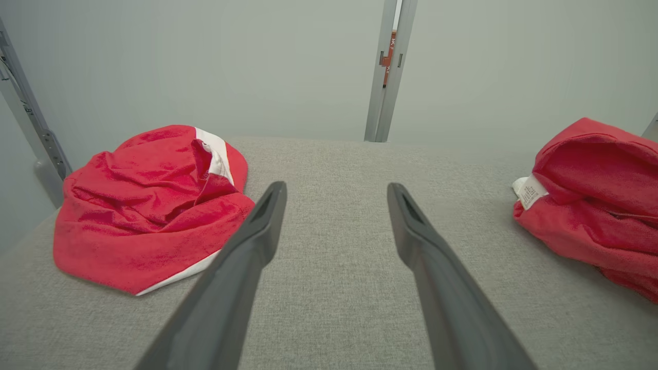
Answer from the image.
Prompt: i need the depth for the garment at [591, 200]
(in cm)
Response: approx. 23 cm

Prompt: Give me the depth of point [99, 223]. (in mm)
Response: approx. 224 mm

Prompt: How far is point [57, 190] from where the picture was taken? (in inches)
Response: approx. 23 in

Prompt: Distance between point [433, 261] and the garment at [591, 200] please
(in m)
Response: approx. 0.28 m

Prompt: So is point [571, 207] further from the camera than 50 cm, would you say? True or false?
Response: false

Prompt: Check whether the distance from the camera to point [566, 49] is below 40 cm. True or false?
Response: false

